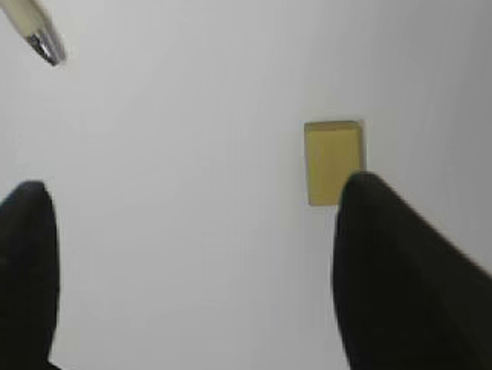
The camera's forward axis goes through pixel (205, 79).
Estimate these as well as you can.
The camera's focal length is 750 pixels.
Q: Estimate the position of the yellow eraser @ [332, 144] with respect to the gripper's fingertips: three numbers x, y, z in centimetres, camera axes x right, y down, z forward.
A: (5.1, 0.1, 17.5)
